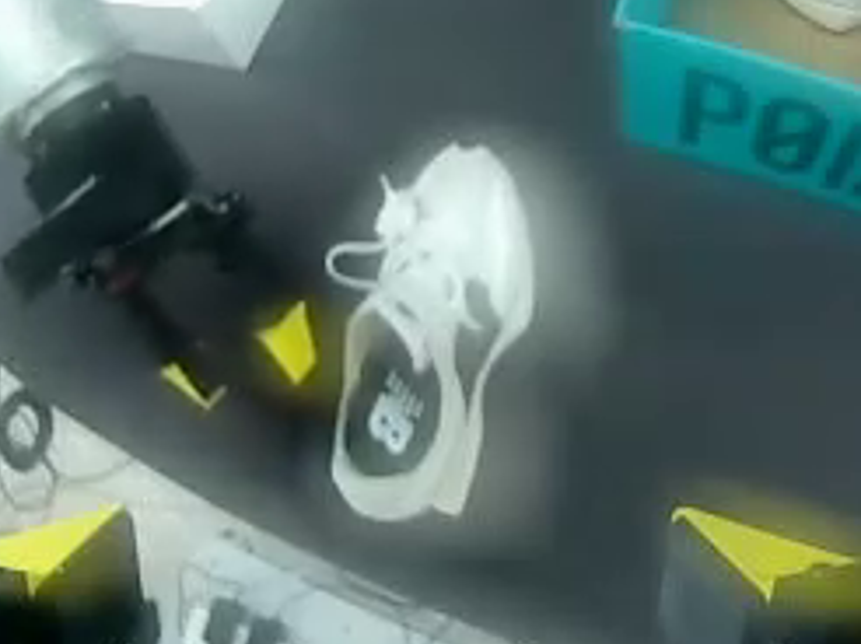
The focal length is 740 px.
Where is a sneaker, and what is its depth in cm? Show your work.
Position in the image: (446, 306)
Edge pixels: (426, 170), (438, 509)
Apparent size = √((438 - 426)² + (509 - 170)²) = 339 px
Real size ≈ 25.6 cm
Depth = focal length × real size / apparent size = 740 × 25.6 / 339 = 55.9 cm
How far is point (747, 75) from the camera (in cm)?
43.6
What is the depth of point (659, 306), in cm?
53.8
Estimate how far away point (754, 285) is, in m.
0.520
